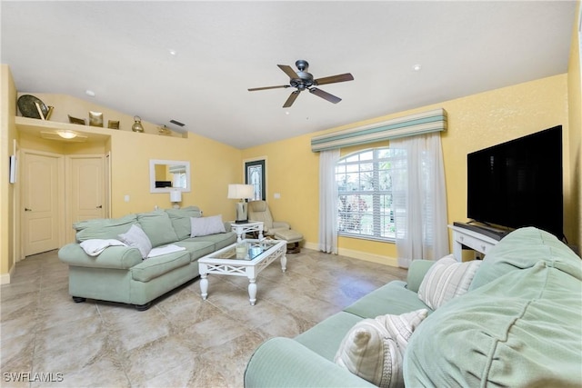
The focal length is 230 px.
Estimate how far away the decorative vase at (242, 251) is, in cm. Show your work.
Edges: (242, 240), (242, 259)
True span ~ 21.8 cm
Span in pixels = 259 - 240 = 19 px
Distance from the camera = focal length * true span / span in pixels = 230 * 21.8 / 19 = 263.9 cm
